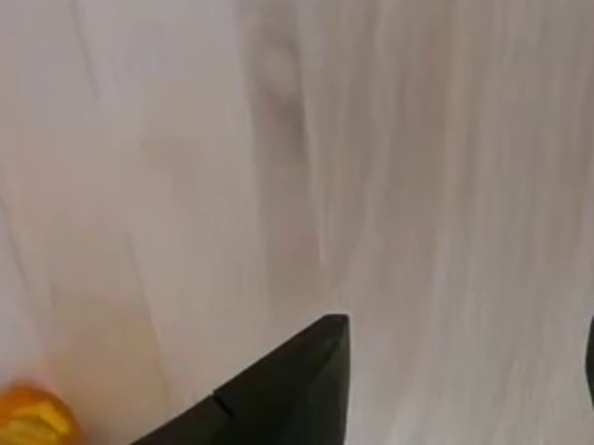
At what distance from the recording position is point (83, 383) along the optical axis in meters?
0.271

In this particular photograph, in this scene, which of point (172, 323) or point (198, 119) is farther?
point (172, 323)

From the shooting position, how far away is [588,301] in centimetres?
14.0

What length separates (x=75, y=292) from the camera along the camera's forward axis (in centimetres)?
24.9

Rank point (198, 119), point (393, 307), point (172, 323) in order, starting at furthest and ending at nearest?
point (172, 323) → point (198, 119) → point (393, 307)

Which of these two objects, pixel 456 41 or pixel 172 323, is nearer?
pixel 456 41

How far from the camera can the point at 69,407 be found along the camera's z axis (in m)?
0.280

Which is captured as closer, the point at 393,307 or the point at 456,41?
the point at 456,41

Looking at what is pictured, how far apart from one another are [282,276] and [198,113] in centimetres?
5.8

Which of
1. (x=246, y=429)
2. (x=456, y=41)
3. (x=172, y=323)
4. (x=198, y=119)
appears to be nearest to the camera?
(x=246, y=429)

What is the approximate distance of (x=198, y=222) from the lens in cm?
21.8

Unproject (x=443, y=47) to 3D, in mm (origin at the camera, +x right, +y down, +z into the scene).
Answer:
(29, -34, 125)

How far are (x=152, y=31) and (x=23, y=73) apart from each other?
0.154ft

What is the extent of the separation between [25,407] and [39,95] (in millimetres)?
130

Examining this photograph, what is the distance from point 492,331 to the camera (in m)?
0.152

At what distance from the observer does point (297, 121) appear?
19.0 centimetres

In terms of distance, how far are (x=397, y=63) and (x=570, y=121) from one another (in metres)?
0.037

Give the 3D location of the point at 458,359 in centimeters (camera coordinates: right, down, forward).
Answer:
(4.0, 3.4, 15.9)

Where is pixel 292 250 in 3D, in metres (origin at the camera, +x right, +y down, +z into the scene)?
(0.000, 0.009, 0.211)

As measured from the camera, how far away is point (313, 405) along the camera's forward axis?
8.3cm

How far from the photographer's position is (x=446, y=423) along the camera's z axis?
169mm

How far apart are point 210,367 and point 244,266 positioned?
0.049 metres
